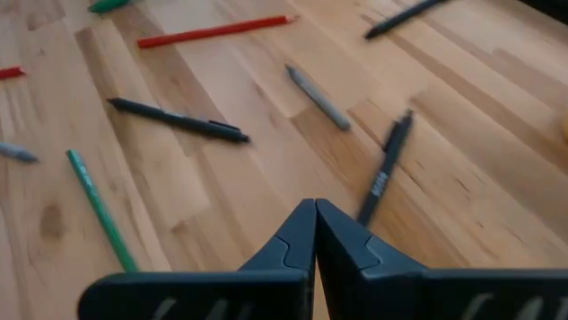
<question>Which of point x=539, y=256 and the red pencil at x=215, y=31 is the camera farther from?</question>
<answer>the red pencil at x=215, y=31</answer>
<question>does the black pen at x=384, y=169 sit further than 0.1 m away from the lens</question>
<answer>yes</answer>
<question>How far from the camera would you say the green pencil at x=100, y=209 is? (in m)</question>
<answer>0.22 m</answer>
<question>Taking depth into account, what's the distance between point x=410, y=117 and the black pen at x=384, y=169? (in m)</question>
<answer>0.05 m</answer>
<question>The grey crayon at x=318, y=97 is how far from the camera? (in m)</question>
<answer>0.25 m</answer>
